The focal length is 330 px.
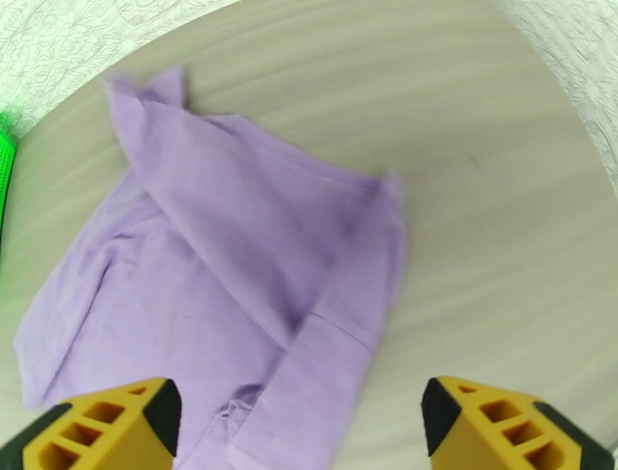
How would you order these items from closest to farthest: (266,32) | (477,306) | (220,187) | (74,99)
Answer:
1. (477,306)
2. (220,187)
3. (266,32)
4. (74,99)

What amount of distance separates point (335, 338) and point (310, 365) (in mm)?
28

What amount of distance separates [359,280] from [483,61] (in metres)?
0.279

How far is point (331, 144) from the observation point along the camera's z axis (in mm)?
281

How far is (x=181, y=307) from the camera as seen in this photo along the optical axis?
0.270m

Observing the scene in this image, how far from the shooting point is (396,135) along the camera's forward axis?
10.74 inches

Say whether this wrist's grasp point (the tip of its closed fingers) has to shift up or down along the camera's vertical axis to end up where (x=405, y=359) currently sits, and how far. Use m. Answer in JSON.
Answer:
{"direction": "down", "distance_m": 0.043}

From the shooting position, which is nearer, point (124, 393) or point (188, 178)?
point (124, 393)

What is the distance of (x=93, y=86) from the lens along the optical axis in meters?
0.393

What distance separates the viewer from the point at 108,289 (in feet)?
0.952

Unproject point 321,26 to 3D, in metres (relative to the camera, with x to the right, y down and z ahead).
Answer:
(0.018, -0.253, 0.325)

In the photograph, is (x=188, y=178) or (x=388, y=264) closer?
(x=388, y=264)

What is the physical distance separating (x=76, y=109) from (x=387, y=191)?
0.491 m

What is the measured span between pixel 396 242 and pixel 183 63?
1.122ft

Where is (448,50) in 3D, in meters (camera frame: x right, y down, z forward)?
(0.157, -0.209, 0.287)

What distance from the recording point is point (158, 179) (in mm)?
302

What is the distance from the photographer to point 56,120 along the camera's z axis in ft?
1.308

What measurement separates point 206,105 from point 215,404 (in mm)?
299

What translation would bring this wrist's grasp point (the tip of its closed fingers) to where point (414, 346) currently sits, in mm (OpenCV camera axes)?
(80, 33, 139)

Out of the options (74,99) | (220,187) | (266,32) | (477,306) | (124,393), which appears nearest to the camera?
(124,393)

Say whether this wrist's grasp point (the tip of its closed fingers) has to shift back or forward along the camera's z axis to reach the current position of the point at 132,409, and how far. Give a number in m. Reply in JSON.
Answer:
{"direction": "back", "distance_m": 0.025}

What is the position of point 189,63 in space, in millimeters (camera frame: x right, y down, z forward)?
(-150, -225, 349)

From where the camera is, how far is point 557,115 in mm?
247

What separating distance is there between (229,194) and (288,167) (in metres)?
0.058

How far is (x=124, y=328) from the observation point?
276mm

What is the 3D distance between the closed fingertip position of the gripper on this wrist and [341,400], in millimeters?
159

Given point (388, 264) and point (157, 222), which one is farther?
point (157, 222)
